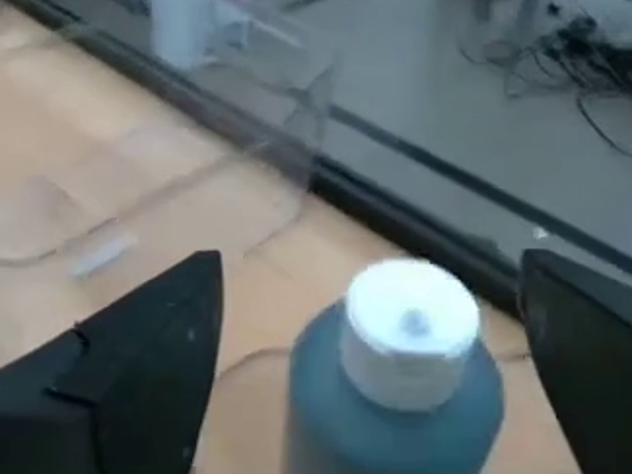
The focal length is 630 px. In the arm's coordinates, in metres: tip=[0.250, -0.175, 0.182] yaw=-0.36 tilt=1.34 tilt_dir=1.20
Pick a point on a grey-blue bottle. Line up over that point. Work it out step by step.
Grey-blue bottle: pixel (376, 457)
Spot straight below the gripper: (356, 388)
Offset right in the picture: about 0.005 m
Offset up in the picture: about -0.008 m
Picture right, in the arm's axes = (cos(yaw), sin(yaw)) = (cos(-0.36), sin(-0.36)) = (0.936, -0.352)
Picture up, in the arm's axes = (-sin(yaw), cos(yaw)) = (0.352, 0.936)
Move = offset right * picture right + offset up * picture up = 0.005 * (0.936, -0.352) + (-0.008) * (0.352, 0.936) = (0.002, -0.009) m
New position = tip + move = (0.250, -0.175) + (0.002, -0.009) = (0.252, -0.184) m
Length of the move = sqrt(0.002^2 + (-0.009)^2) = 0.009 m
Lined up before moving (within 0.02 m)? 0.009 < 0.02, so yes
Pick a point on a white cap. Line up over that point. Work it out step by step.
White cap: pixel (411, 307)
Spot straight below the gripper: (356, 388)
Offset right in the picture: about 0.011 m
Offset up in the picture: about 0.011 m
Picture right, in the arm's axes = (cos(yaw), sin(yaw)) = (cos(-0.36), sin(-0.36)) = (0.936, -0.352)
Picture up, in the arm's axes = (-sin(yaw), cos(yaw)) = (0.352, 0.936)
Move = offset right * picture right + offset up * picture up = 0.011 * (0.936, -0.352) + 0.011 * (0.352, 0.936) = (0.014, 0.006) m
New position = tip + move = (0.250, -0.175) + (0.014, 0.006) = (0.264, -0.169) m
Length of the move = sqrt(0.014^2 + 0.006^2) = 0.015 m
Lined up before moving (within 0.02 m)? 0.015 < 0.02, so yes
